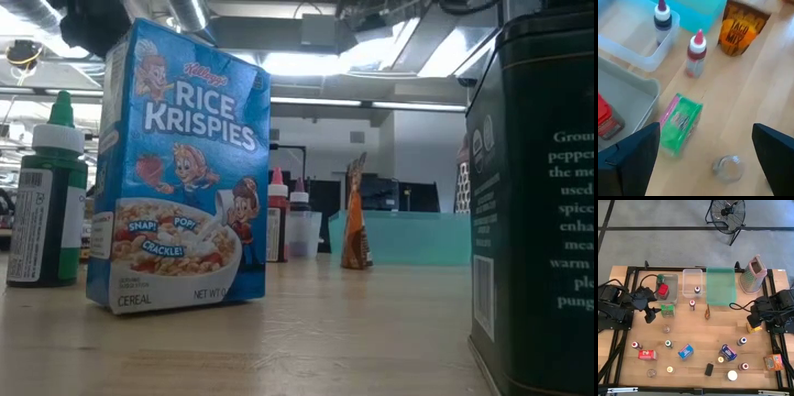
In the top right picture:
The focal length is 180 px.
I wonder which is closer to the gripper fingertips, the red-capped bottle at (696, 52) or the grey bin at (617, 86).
The red-capped bottle.
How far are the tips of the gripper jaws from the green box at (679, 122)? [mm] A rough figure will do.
Approx. 106 mm.
